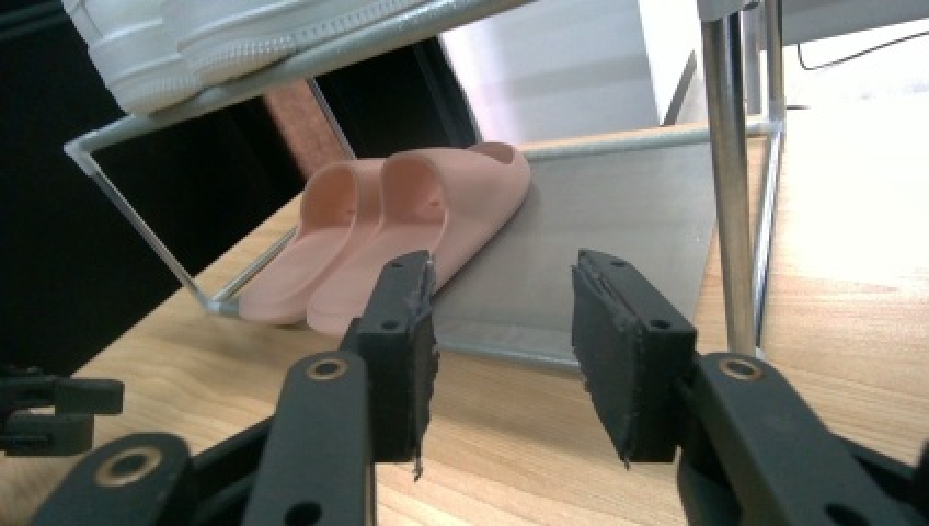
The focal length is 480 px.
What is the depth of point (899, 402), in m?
0.189
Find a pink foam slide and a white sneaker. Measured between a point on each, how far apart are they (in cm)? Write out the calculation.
Pink foam slide: at (340, 204), depth ≈ 48.1 cm
White sneaker: at (150, 82), depth ≈ 24.9 cm
Offset across the image ≈ 5.6 cm
Depth offset = 48.1 - 24.9 = 23.2 cm
Distance = sqrt(offset across the image^2 + depth offset^2) = sqrt(5.6^2 + 23.2^2) = 23.9 cm
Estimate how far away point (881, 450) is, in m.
0.178
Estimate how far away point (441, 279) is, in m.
0.348
